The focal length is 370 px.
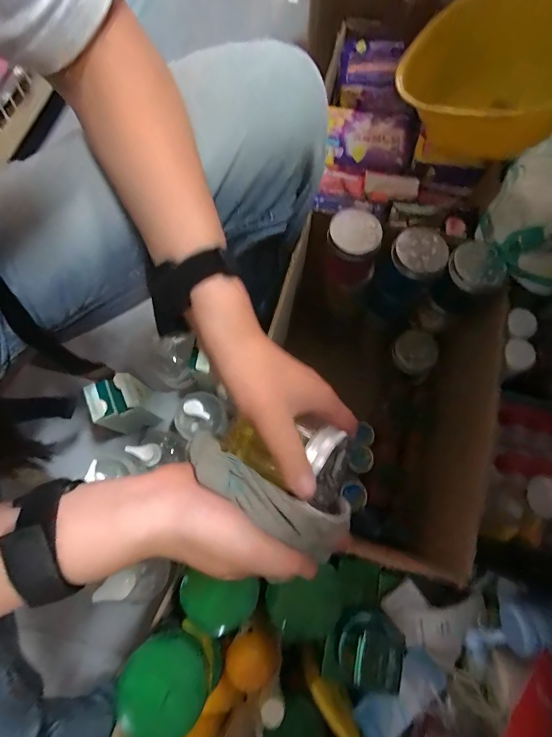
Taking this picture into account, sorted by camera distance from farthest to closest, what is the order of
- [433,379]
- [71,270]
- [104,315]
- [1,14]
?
[433,379] → [104,315] → [71,270] → [1,14]

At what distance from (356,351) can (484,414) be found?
209 mm

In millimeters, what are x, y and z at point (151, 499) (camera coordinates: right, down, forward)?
(-75, 79, 222)

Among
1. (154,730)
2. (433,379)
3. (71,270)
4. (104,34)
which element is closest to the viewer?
(104,34)

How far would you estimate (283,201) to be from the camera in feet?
1.115

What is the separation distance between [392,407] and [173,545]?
0.466 meters

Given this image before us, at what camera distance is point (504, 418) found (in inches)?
19.42

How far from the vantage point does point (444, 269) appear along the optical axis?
0.453 meters

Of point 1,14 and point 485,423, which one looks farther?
point 485,423

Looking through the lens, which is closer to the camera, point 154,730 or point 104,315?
point 154,730

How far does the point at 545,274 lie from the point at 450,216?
174mm

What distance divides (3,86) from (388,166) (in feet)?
2.239

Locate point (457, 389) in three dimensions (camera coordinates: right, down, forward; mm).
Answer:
(268, 30, 535)

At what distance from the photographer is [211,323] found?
0.249 meters

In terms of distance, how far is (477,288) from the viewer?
44.4 centimetres

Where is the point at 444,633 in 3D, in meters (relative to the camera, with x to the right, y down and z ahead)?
(0.165, 0.258, 0.353)

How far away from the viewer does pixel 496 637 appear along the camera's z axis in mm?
318

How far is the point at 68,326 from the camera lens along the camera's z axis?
1.322ft

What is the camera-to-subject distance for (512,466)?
43.5cm

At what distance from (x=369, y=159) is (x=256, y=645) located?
706 millimetres

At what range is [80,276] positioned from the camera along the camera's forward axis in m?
0.375

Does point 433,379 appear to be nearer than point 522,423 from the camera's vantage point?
No

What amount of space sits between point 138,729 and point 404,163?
29.61 inches
